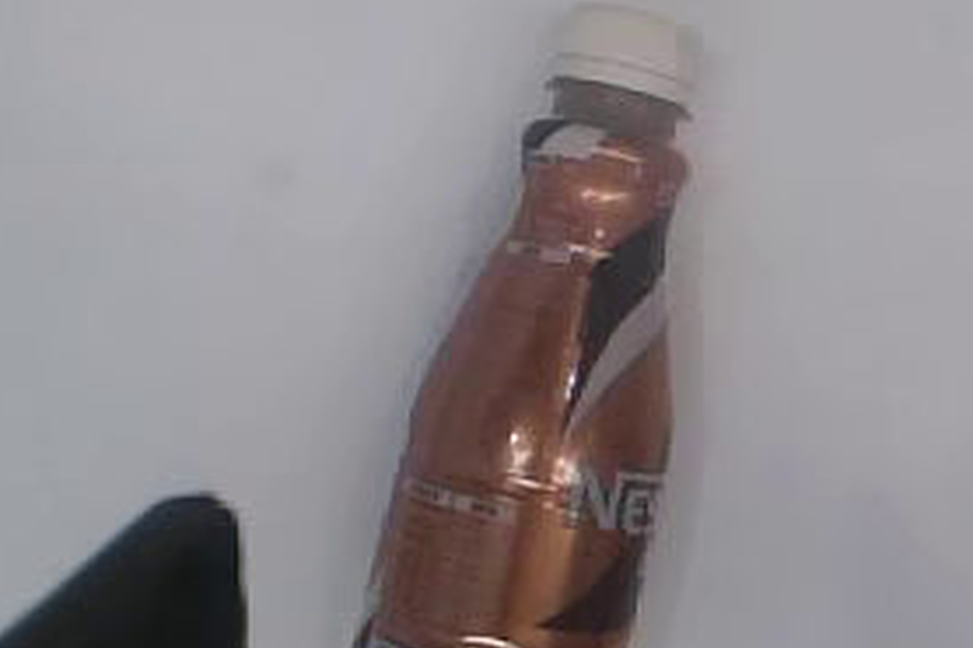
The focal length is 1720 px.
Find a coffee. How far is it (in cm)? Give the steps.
Location: (544, 471)
Edges: (425, 373), (670, 432)
Size in the image = sqrt((670 - 425)^2 + (432 - 373)^2) = 252 px
Physical size: about 5.4 cm
Depth = focal length * physical size / size in the image = 1720 * 5.4 / 252 = 36.9 cm
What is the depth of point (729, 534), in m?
0.405
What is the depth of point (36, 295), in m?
0.407
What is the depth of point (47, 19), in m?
0.411
